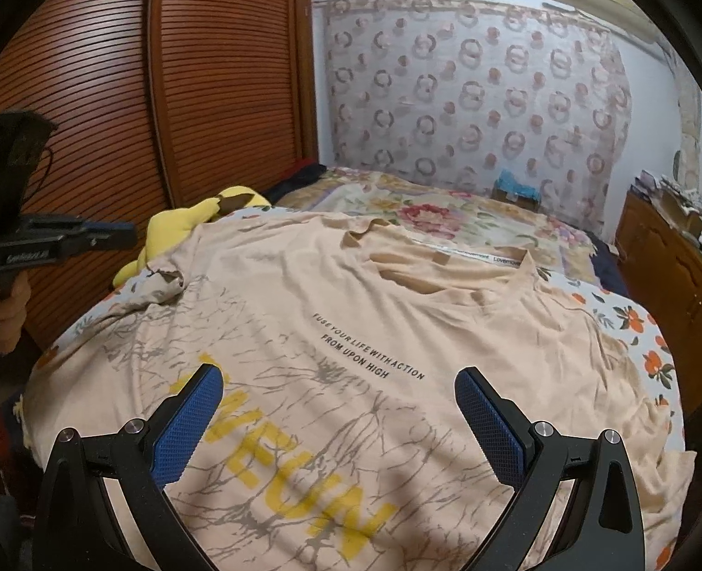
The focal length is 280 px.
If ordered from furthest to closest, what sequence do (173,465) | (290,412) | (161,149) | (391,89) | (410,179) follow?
(410,179) > (391,89) > (161,149) > (290,412) > (173,465)

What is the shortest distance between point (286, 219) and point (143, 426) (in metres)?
0.375

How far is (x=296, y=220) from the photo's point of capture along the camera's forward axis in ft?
1.318

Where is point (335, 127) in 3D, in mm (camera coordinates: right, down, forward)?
(-119, -1305, 2079)

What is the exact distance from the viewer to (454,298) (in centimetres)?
24.9

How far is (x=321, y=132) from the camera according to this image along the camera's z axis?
215.8cm

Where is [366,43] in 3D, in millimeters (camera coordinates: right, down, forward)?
(140, -1799, 1536)

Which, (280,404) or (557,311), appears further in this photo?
(557,311)

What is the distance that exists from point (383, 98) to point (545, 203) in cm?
140.1

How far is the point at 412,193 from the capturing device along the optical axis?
4.230 ft

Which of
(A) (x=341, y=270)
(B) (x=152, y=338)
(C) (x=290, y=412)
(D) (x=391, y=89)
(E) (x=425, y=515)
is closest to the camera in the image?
(E) (x=425, y=515)

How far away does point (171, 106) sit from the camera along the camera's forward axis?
2.053ft

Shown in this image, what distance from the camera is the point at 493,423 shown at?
7.5 centimetres

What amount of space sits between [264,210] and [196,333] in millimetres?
280

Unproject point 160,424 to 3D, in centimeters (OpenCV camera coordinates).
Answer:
(-5.5, 4.1, 6.1)

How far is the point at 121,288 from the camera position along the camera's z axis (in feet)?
0.959

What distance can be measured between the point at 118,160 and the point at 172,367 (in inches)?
30.68

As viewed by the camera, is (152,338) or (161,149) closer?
(152,338)

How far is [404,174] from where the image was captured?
6.739ft

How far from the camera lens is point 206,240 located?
1.239 feet

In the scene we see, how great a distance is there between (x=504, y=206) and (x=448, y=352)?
1255mm

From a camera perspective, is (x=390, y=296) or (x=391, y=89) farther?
(x=391, y=89)

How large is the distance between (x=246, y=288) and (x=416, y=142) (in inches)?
78.69
